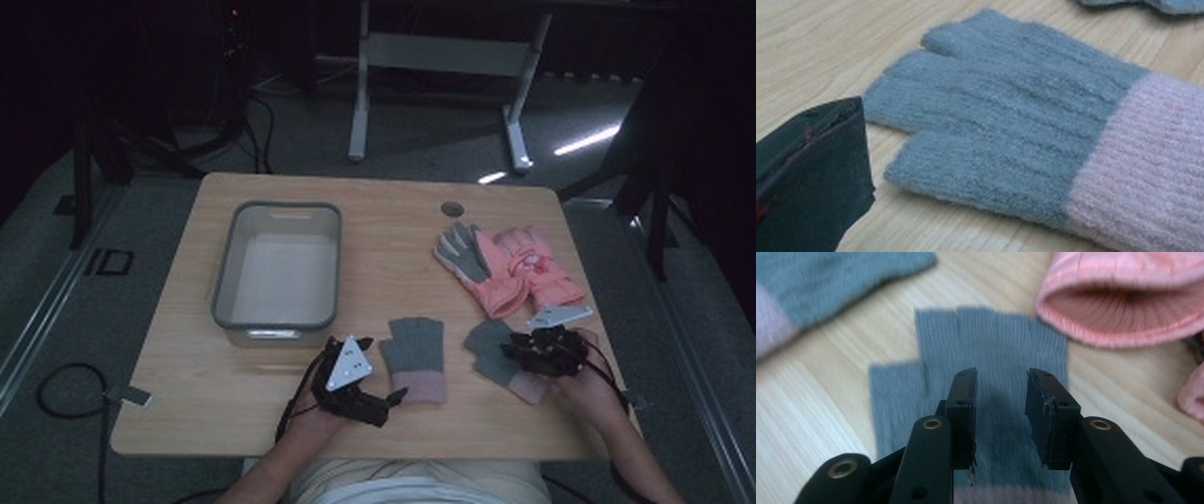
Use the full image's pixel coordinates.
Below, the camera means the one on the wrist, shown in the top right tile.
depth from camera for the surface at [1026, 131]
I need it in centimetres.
~16.1cm.

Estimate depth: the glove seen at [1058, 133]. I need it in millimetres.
~156mm.

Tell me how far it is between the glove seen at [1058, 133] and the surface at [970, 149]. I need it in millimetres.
~33mm.

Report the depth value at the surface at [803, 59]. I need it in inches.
~8.9in.

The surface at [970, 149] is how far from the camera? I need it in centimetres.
~16.0cm.

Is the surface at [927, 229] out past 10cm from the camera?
Yes.

